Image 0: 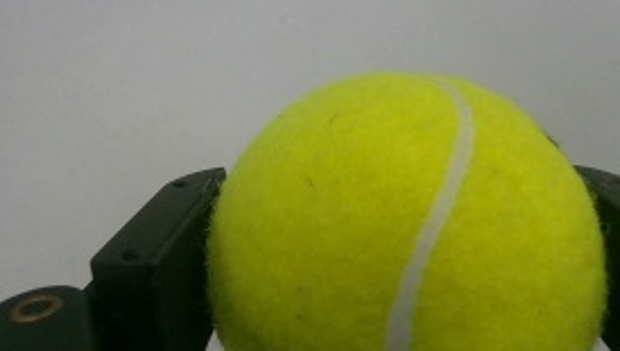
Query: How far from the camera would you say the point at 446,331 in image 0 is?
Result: approximately 6.2 cm
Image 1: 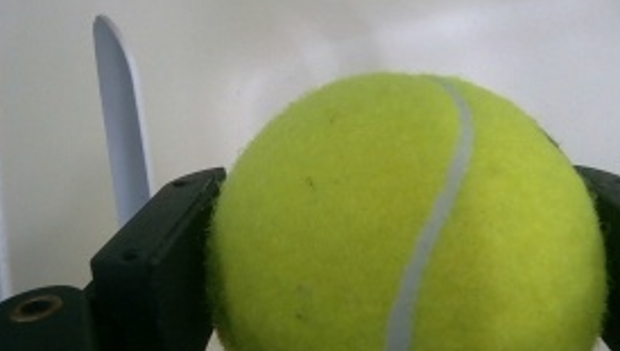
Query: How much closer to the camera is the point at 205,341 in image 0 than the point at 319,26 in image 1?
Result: 15.8 cm
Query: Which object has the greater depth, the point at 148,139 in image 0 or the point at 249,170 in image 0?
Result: the point at 148,139 in image 0
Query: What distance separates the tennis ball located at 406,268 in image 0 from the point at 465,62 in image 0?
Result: approximately 15.0 cm
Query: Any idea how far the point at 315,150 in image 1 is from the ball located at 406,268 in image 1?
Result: approximately 2.3 cm
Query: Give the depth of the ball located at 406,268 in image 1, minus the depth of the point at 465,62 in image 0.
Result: -12.9 cm
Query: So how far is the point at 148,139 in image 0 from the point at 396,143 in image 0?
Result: approximately 16.0 cm
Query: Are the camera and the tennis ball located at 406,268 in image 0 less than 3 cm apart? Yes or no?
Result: no
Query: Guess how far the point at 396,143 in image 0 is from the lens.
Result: approximately 6.9 cm
